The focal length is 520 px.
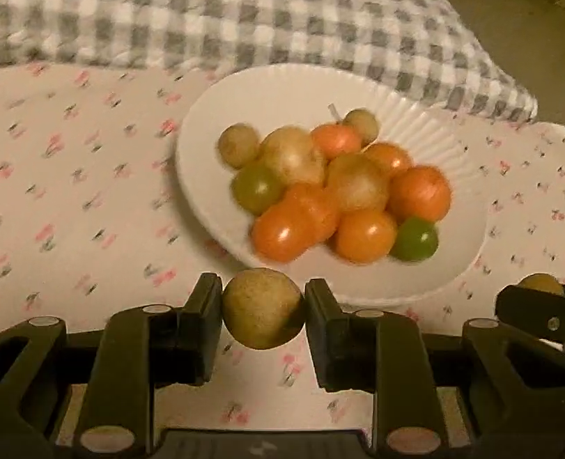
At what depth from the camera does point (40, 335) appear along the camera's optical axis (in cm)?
8.9

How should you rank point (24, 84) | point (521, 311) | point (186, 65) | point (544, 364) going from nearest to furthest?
point (544, 364) < point (521, 311) < point (24, 84) < point (186, 65)

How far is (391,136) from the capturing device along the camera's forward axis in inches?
15.23

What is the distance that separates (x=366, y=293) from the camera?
0.903 feet

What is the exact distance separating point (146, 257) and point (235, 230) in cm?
6.0

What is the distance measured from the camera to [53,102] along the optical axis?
35.3 cm

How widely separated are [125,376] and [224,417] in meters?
0.191

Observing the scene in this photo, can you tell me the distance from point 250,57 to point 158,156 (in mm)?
127

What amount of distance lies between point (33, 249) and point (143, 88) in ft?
0.528

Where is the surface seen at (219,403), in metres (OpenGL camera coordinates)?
(-0.032, -0.091, -0.260)

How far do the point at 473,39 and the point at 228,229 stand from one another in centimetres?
37.3

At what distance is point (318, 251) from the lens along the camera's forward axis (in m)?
0.312

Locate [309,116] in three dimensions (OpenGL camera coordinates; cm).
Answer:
(2.0, 8.4, -38.1)

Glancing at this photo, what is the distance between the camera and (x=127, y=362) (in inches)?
3.27

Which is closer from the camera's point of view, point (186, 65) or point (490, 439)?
point (490, 439)

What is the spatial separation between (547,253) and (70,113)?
1.287 feet

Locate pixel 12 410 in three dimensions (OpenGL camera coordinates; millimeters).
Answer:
(-38, -27, -64)

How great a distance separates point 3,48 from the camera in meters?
0.359

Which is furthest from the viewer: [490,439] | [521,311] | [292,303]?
[521,311]

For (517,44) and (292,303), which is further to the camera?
(517,44)

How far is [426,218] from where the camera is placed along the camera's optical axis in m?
0.313

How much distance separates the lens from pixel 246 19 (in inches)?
16.10

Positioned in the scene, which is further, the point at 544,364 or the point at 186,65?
the point at 186,65
